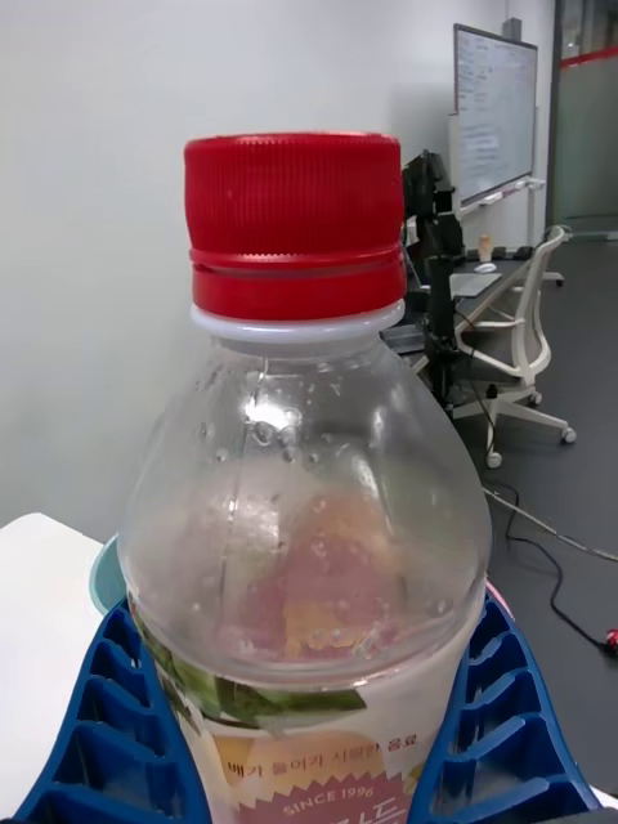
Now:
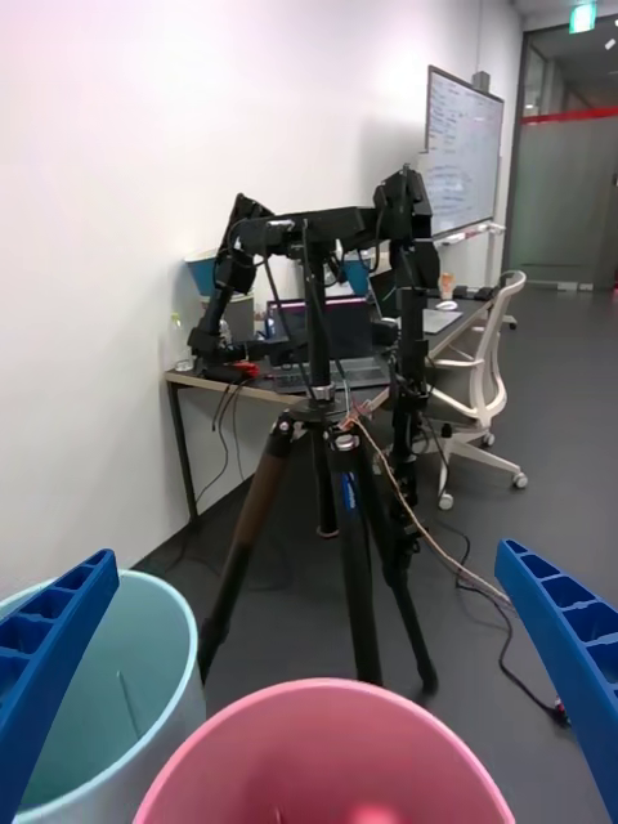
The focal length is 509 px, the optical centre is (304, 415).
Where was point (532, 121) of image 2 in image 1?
[572, 63]
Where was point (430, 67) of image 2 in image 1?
[456, 26]
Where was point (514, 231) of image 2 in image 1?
[557, 183]
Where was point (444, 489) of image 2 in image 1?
[492, 449]
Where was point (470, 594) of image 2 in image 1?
[521, 544]
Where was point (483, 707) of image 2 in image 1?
[535, 643]
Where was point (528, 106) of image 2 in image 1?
[568, 45]
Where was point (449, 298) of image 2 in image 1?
[488, 260]
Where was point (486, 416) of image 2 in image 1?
[529, 374]
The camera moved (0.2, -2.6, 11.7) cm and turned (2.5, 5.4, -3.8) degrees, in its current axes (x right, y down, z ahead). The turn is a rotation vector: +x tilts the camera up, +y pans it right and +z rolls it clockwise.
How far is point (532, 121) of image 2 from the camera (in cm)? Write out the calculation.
In image 1: (572, 63)
Lens distortion: too large to triangulate
Depth by eye ≈ 539.7 cm
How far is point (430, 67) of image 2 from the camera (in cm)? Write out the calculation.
In image 1: (456, 26)
Lens distortion: too large to triangulate
Depth by eye ≈ 267.7 cm
